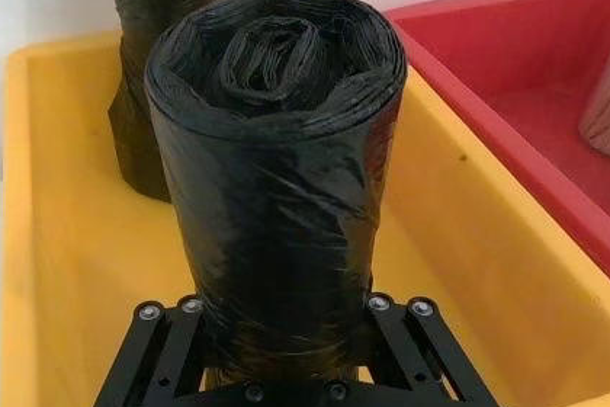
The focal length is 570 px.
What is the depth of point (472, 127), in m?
0.244
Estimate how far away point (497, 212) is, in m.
0.210
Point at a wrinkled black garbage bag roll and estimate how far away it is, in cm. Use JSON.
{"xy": [275, 85], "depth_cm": 10.9}
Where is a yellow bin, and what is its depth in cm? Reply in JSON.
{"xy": [570, 356], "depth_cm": 18.7}
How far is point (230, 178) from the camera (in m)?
0.094
